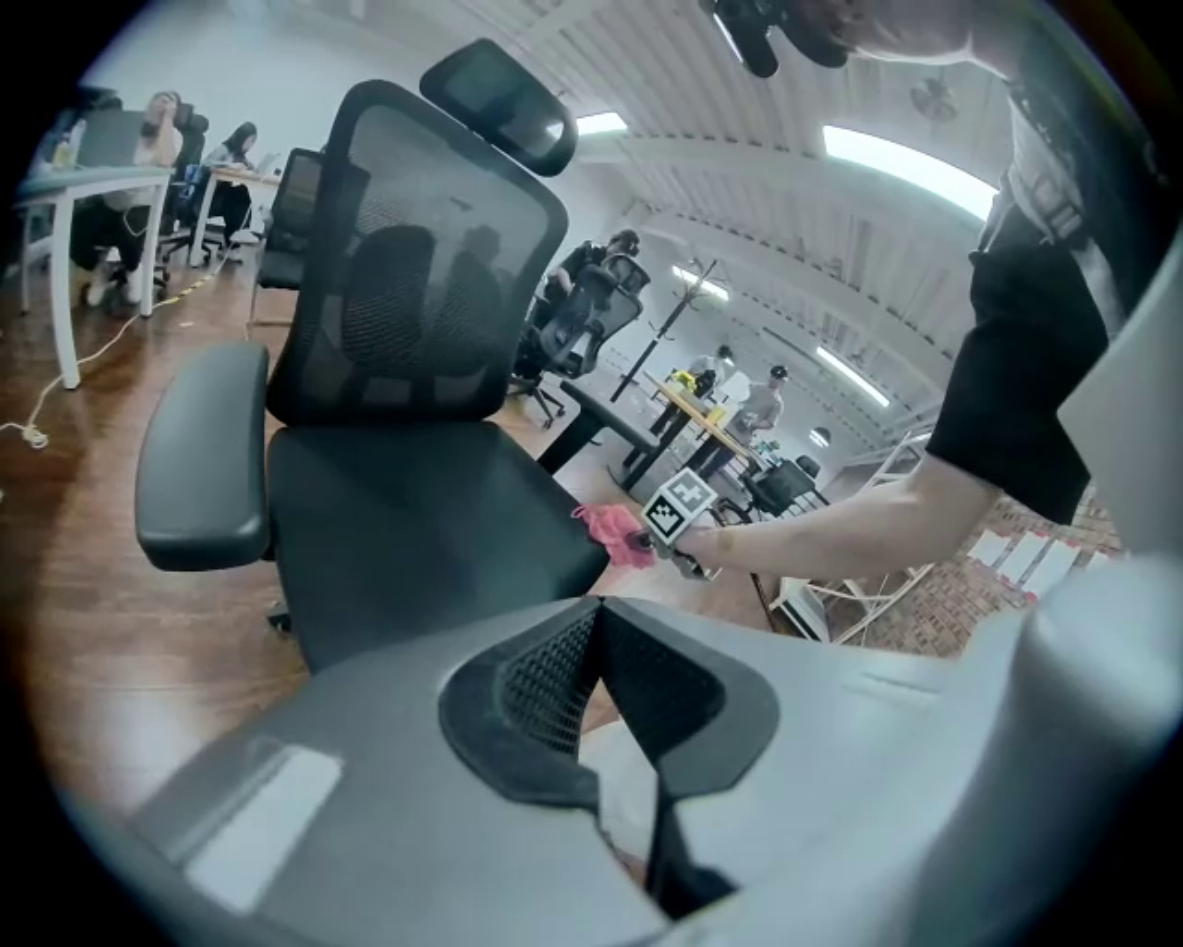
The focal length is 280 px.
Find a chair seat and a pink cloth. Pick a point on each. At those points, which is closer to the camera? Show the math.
Chair seat: pixel (409, 531), depth: about 32.4 cm
Pink cloth: pixel (610, 520), depth: about 53.5 cm
Compare the depths: 32.4 < 53.5
Answer: chair seat
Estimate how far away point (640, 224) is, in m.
3.57
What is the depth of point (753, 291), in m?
3.76
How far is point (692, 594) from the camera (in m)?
1.46
